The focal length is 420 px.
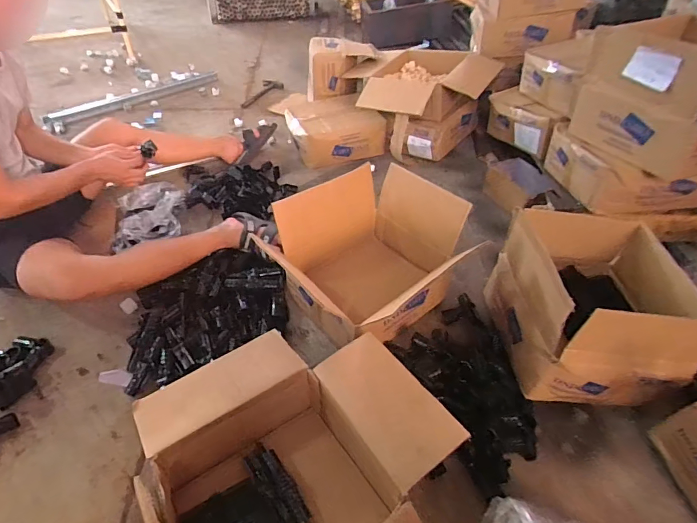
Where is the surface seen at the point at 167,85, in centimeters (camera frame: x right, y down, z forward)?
(-92.6, -89.7, 210.4)

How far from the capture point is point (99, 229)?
125.1 cm

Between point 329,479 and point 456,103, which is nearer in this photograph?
point 329,479

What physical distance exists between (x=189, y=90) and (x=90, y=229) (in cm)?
113.4

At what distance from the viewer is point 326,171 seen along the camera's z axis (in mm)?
1603

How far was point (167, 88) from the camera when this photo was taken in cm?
207.8

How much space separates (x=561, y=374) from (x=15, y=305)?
4.156ft

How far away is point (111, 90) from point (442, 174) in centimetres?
171.4

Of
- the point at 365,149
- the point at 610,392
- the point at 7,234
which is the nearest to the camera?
the point at 610,392

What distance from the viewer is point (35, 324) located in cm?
98.1

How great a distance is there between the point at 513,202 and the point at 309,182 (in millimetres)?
717

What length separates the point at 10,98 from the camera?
39.12 inches

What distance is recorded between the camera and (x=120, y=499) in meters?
0.74

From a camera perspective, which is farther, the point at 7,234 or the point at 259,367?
the point at 7,234

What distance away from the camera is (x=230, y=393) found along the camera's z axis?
0.74 meters

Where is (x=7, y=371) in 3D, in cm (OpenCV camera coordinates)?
(-70.2, 22.5, 83.7)

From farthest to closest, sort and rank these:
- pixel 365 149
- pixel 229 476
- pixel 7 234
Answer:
pixel 365 149
pixel 7 234
pixel 229 476

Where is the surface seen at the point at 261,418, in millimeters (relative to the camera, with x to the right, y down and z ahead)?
(-166, 297, 789)

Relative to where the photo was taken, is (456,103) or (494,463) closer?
(494,463)

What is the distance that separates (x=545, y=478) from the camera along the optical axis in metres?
0.81

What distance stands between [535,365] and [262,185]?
1006 millimetres

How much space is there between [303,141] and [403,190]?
646mm

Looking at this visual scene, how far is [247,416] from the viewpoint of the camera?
2.584 ft
